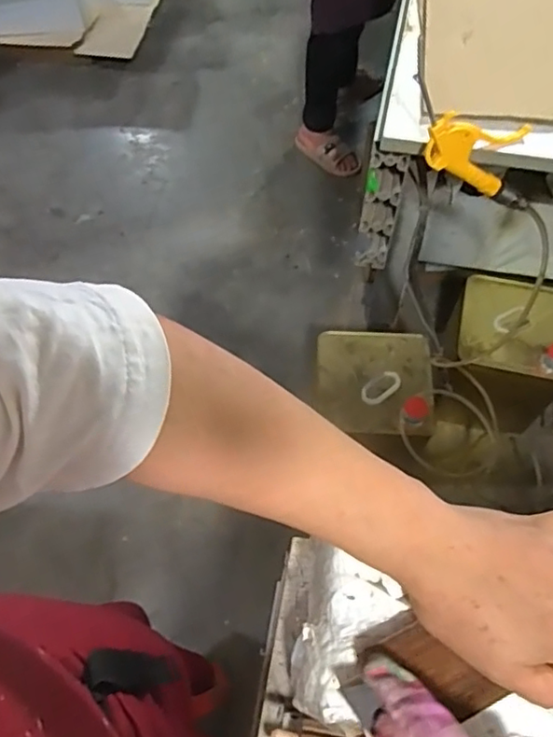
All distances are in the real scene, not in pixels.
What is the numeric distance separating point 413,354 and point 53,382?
42.95 inches

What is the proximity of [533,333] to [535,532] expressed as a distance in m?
1.148

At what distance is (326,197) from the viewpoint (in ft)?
6.219

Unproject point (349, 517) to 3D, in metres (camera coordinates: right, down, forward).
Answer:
(0.034, 0.070, 0.264)

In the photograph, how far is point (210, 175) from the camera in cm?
209.6

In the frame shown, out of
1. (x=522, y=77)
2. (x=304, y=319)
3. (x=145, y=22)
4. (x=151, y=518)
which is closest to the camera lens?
(x=522, y=77)

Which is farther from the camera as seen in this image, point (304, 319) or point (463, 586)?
point (304, 319)

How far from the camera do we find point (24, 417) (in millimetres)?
199

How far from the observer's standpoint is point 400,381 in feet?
3.941

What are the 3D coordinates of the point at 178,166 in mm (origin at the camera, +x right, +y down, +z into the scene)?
(-363, -737, 2111)

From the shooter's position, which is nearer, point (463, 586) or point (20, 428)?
point (20, 428)

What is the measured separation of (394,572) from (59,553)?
125.2 cm

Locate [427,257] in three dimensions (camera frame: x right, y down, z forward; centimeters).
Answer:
(34.2, -25.1, 132.3)

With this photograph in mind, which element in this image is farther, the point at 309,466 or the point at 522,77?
the point at 522,77

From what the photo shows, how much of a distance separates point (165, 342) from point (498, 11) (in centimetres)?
85.2

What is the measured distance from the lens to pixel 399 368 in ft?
3.987

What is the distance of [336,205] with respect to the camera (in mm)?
1876

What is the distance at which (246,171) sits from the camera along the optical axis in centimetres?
208.5

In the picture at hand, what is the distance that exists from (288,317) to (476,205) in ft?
2.328

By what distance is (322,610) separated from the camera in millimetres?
333

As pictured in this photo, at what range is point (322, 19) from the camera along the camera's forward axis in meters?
1.503

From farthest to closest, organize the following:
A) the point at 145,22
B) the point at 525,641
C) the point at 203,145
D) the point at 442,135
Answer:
the point at 145,22 → the point at 203,145 → the point at 442,135 → the point at 525,641

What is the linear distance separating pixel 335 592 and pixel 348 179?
1.769m
